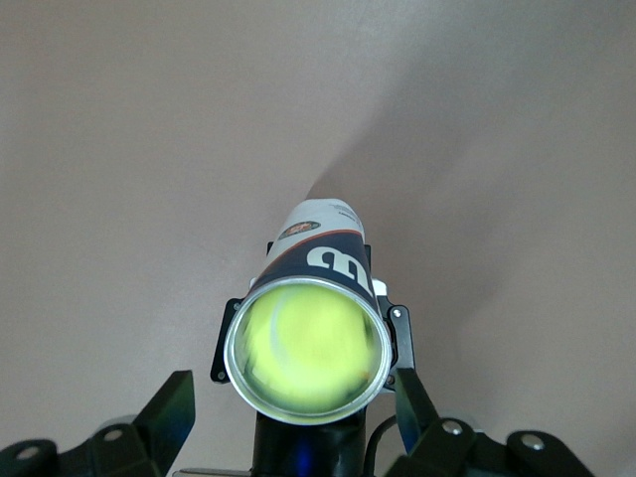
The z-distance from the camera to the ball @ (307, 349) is 17 centimeters.
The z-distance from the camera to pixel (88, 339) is 44 centimeters.
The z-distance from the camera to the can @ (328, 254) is 18 centimeters.
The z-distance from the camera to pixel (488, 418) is 43 centimeters.
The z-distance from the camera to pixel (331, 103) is 35 centimeters.
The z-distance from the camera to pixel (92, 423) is 47 centimeters.
